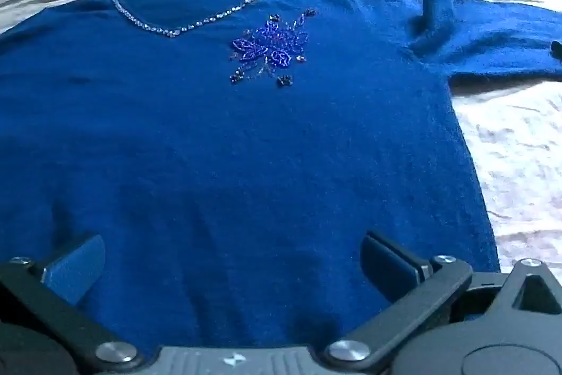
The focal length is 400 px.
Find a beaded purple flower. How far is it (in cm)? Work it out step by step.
Pixel: (269, 48)
Endpoints: (231, 43), (303, 48)
Size in pixels = √((303 - 231)² + (48 - 43)²) = 72 px
True size ≈ 6.0 cm
Depth = focal length · true size / size in pixels = 400 · 6.0 / 72 = 33.3 cm
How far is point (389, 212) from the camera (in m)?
0.186
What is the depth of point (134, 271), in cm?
17.7
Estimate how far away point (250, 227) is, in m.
0.190
